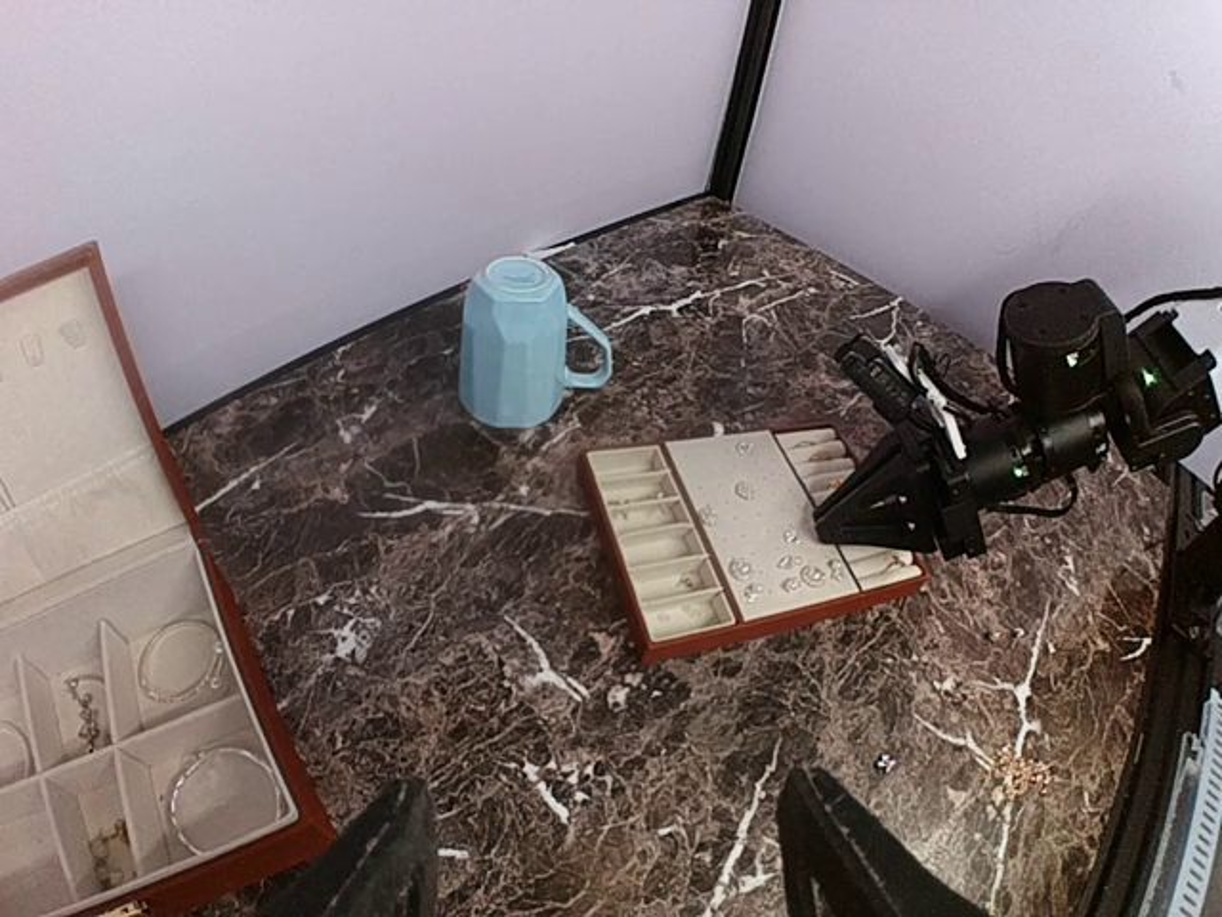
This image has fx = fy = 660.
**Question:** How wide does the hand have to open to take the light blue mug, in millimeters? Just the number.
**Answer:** 97

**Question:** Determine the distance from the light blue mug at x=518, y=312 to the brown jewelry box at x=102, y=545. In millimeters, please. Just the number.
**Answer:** 299

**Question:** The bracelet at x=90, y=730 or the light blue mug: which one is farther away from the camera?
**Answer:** light blue mug

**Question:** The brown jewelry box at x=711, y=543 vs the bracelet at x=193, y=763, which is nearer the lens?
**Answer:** bracelet

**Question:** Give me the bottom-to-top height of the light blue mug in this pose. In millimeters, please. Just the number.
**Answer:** 111

